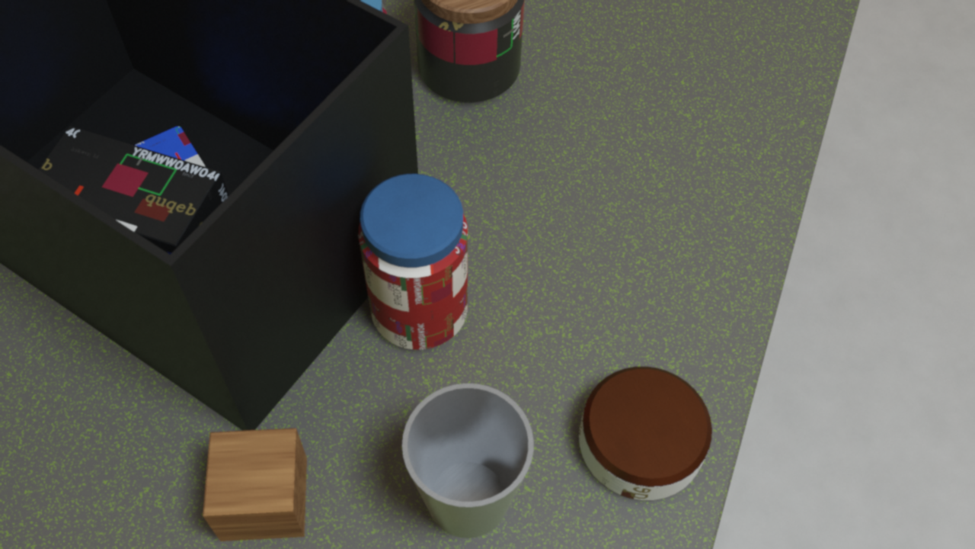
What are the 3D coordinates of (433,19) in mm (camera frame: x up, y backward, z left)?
(194, -787, 42)

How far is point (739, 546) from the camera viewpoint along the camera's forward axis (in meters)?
1.330

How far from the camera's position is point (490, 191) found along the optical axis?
81.2cm

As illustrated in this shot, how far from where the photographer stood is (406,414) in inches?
28.06

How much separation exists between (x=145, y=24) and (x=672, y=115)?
425 millimetres

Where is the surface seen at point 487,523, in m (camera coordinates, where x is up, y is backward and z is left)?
(-0.153, -0.636, 0.000)

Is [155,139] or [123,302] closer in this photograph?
[123,302]

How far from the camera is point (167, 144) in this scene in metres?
0.826

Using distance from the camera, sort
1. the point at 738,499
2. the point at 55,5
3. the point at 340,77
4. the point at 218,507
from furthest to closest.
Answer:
the point at 738,499, the point at 55,5, the point at 340,77, the point at 218,507

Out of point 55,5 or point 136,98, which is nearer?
point 55,5

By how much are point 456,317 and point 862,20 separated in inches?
54.33

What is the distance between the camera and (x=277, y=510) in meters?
0.621

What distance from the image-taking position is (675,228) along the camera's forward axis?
31.36 inches

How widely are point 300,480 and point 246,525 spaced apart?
0.141 feet

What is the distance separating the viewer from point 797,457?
139.4 centimetres

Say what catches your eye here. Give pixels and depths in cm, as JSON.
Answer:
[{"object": "jar", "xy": [415, 260], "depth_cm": 63.5}, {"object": "cup", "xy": [468, 456], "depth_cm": 68.5}]

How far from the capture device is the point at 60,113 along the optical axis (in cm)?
82.0

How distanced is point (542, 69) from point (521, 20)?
7.4cm
